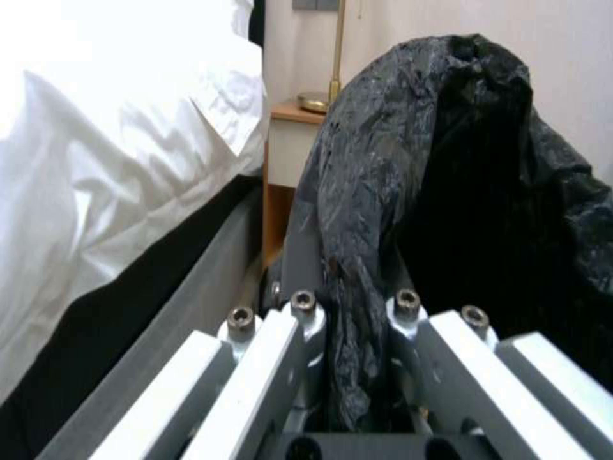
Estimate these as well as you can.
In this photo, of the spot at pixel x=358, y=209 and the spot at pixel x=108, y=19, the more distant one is the spot at pixel x=108, y=19.
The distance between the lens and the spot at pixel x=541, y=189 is 18.3 centimetres.
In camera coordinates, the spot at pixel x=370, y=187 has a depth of 11.0 centimetres.
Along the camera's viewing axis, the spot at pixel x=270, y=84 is 118.6 centimetres out.
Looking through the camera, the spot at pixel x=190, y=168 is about 54.4 centimetres away.
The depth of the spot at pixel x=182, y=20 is 59.6 centimetres.
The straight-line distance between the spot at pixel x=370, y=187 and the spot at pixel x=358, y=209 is 0.8 centimetres.
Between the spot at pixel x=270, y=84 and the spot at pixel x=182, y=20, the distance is 60.9 centimetres.
